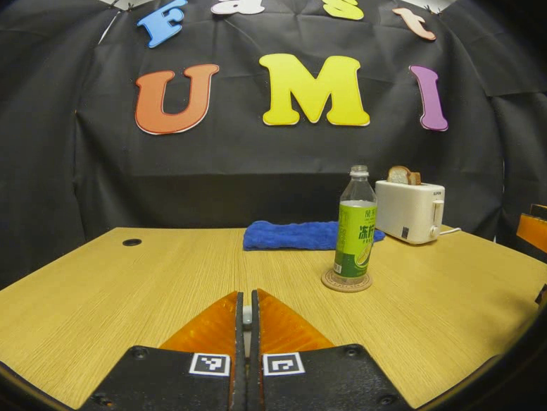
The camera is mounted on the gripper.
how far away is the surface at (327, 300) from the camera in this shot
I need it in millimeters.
283 millimeters.

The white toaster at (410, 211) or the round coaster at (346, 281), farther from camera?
The white toaster.

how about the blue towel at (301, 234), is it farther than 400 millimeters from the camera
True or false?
True.

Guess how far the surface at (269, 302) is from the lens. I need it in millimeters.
133 millimeters.

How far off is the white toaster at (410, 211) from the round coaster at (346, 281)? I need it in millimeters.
268 millimeters.

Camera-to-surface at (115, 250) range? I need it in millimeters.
418 millimeters.

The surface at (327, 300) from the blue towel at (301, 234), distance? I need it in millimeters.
247 millimeters.

